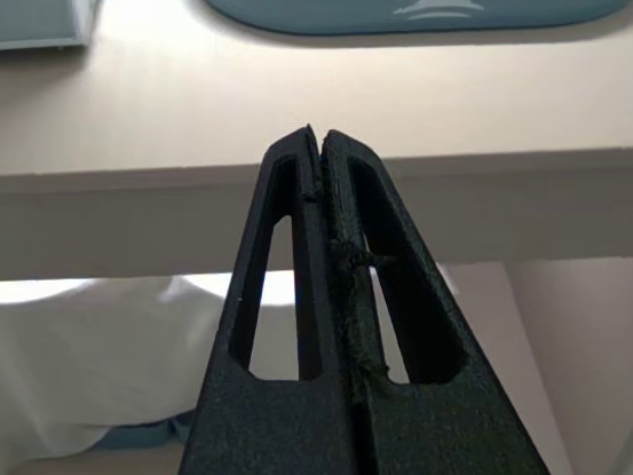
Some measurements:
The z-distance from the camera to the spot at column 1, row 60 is 0.489 m.
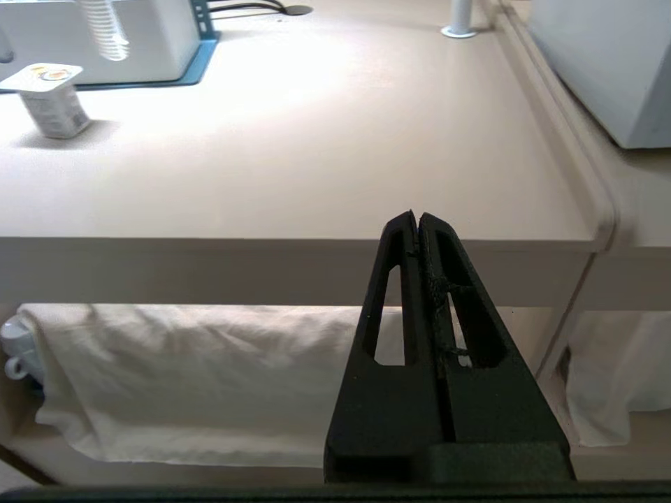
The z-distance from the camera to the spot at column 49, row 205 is 0.452 m.
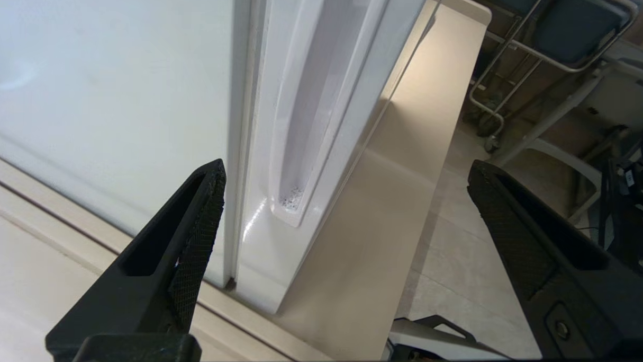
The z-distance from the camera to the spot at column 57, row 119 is 0.221 m.
